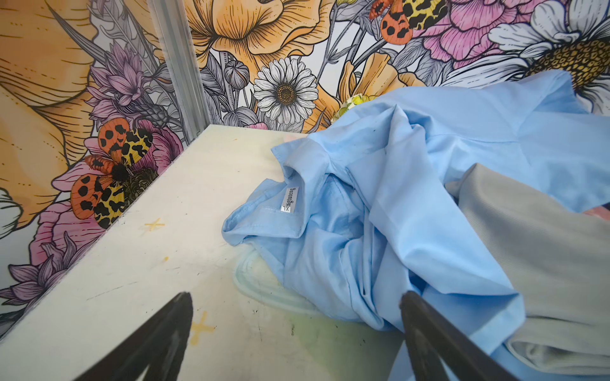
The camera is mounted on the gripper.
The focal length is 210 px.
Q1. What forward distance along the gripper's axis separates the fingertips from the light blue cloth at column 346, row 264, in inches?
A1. 2.5

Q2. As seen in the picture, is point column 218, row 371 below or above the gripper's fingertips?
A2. below

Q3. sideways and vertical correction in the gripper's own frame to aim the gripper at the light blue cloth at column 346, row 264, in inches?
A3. right: 1.6, down: 1.7

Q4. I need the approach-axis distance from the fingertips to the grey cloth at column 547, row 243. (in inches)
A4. 2.0

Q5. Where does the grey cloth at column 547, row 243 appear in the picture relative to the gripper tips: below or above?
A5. above

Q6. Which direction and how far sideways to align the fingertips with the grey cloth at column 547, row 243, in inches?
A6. right: 6.9

